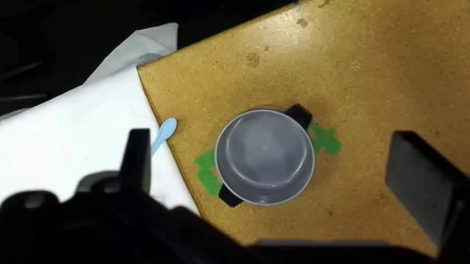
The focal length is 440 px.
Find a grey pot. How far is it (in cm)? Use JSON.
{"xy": [262, 154], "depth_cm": 61.3}
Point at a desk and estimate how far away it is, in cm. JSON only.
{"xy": [406, 42], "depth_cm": 56.4}
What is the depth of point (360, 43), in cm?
57.7
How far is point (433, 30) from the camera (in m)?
0.56
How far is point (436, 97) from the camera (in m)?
0.56
